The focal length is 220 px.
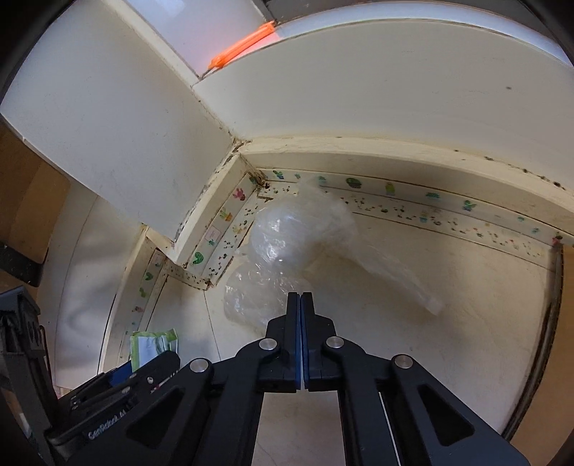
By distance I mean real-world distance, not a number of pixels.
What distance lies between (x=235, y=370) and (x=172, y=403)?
2.5 cm

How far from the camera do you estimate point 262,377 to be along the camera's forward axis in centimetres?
6.1

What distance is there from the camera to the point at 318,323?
88 millimetres

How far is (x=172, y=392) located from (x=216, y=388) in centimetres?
1.5

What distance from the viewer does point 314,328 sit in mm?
85

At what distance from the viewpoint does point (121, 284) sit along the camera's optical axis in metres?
0.204

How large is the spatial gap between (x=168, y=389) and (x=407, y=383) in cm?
7.2

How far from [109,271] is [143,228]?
0.069 m

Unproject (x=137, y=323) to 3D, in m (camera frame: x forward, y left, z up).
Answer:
(0.216, 0.198, -0.101)

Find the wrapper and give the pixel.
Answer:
(153,342)

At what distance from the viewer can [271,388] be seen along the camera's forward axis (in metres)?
0.061

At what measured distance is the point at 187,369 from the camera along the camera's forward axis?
0.058m

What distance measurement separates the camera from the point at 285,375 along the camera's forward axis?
6.2 centimetres

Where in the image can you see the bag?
[287, 233]

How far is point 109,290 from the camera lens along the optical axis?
0.633ft

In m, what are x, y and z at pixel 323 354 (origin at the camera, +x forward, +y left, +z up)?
(0.071, -0.010, -0.039)

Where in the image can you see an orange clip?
(241, 44)
